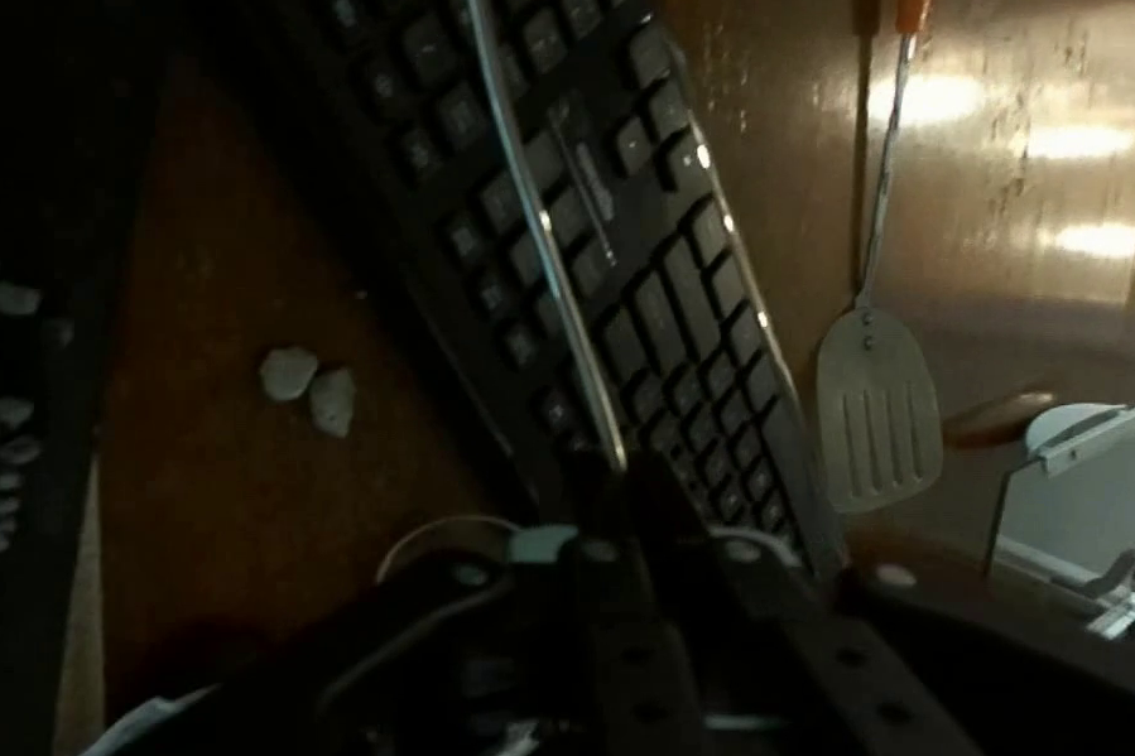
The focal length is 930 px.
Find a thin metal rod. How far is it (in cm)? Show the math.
Pixel: (907, 46)
Opposite edges: (862, 307), (910, 35)
Size in the image = √((910 - 862)² + (307 - 35)²) = 276 px
Physical size ≈ 11.6 cm
Depth = focal length · physical size / size in the image = 930 · 11.6 / 276 = 39.1 cm
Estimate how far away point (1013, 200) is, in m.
0.502
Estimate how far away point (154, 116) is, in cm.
19.0
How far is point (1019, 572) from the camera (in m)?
0.602
